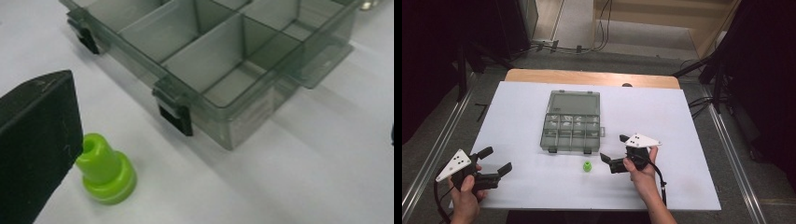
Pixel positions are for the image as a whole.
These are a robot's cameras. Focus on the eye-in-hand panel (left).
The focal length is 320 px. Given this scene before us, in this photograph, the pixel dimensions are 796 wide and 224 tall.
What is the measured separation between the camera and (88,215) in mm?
175

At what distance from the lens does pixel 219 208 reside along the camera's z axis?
0.164 meters

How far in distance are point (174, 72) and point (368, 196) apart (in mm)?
120

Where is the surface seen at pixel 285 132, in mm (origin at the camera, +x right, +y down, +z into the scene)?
(52, 12, 186)

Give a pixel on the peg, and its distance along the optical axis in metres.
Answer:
[104,169], 0.161 metres

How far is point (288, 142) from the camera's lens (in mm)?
182

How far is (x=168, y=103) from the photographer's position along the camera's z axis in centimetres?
17.6

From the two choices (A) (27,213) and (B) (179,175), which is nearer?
(A) (27,213)

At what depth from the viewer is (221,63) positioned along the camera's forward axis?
8.27 inches

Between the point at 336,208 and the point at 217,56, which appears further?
the point at 217,56

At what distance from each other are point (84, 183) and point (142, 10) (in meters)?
0.151

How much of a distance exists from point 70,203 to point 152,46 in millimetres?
113

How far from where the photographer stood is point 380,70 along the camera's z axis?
202mm

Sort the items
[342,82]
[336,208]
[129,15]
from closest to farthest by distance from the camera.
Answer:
[336,208], [342,82], [129,15]

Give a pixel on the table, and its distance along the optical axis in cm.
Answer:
(312,202), 15.7 cm

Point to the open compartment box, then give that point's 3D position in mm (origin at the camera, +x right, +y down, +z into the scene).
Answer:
(212, 35), at (9, -46, 189)

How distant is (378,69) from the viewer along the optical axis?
20.3cm

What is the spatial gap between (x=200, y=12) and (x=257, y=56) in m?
0.057

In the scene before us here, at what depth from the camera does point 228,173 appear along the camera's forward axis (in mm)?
175

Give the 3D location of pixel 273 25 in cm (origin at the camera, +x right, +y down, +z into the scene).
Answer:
(5.7, -6.4, 22.9)
